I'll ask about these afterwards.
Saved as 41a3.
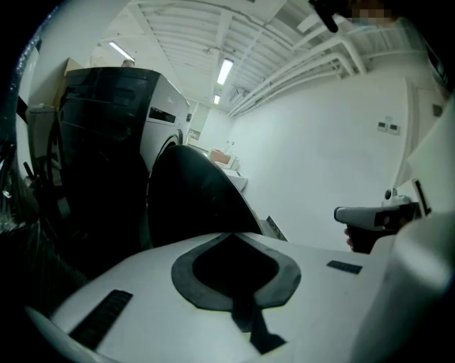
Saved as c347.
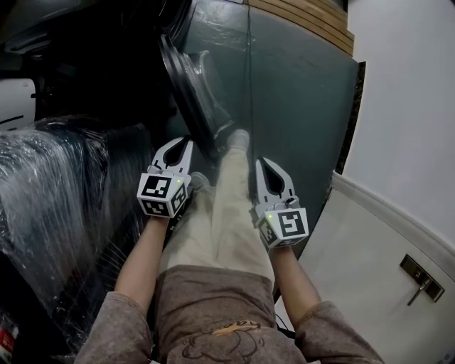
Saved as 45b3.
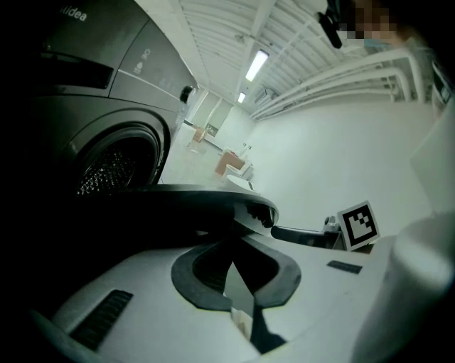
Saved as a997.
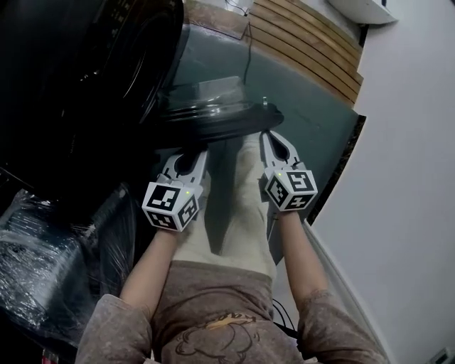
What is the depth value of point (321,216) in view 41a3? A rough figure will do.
about 80 centimeters
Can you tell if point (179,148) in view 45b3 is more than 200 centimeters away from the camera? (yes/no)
yes
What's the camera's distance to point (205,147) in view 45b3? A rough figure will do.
about 452 centimeters
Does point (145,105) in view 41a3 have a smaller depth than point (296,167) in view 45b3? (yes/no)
yes
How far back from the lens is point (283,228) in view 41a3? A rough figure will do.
about 115 centimeters
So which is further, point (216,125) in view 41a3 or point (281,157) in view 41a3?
point (216,125) in view 41a3
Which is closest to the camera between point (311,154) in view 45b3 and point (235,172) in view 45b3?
point (311,154) in view 45b3
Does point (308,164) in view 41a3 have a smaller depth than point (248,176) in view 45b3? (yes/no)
yes
